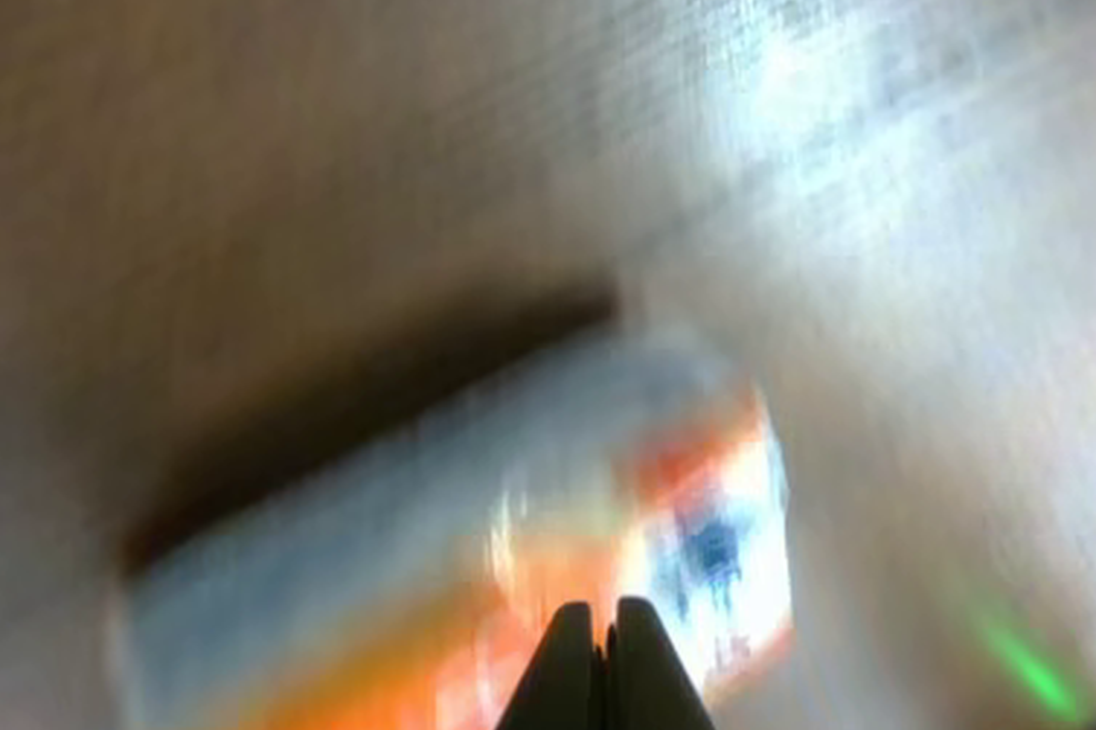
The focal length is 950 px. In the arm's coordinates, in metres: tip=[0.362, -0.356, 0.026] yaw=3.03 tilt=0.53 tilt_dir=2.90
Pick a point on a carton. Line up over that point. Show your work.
Carton: pixel (466, 606)
Going straight down, the gripper lands at: (554, 581)
Offset right in the picture ≈ -0.009 m
Offset up in the picture ≈ 0.000 m
Picture right, in the arm's axes = (cos(yaw), sin(yaw)) = (cos(3.03), sin(3.03)) = (-0.994, 0.111)
Picture up, in the arm's axes = (-sin(yaw), cos(yaw)) = (-0.111, -0.994)
Move = offset right * picture right + offset up * picture up = -0.009 * (-0.994, 0.111) + 0.000 * (-0.111, -0.994) = (0.009, -0.001) m
Goal = tip + move = (0.362, -0.356) + (0.009, -0.001) = (0.371, -0.357) m
Length of the move = sqrt(0.009^2 + (-0.001)^2) = 0.009 m
Lined up already (within 0.02 m)? 0.009 < 0.02, so yes
